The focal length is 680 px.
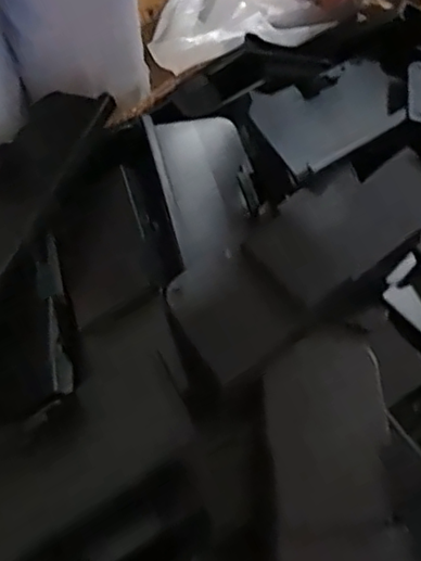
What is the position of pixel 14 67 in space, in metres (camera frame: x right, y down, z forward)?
(-0.173, -0.186, 0.573)

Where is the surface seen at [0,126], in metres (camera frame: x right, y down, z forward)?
(-0.179, -0.130, 0.562)

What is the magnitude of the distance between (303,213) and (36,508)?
0.252 metres

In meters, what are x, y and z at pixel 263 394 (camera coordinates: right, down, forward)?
(0.030, 0.063, 0.419)

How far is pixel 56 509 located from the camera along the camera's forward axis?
45.4cm

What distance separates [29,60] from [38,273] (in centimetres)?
20.3

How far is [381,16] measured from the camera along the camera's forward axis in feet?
2.017

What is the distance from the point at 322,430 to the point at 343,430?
1.2 cm

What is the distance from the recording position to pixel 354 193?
18.94 inches

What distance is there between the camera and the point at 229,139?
1.709ft

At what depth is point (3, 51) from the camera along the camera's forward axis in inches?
22.10

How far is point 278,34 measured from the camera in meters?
0.592

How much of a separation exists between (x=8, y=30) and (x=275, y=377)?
1.199 ft

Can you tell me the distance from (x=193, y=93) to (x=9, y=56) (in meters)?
0.166

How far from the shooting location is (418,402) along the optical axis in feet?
1.558

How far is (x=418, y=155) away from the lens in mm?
506

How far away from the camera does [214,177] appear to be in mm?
497
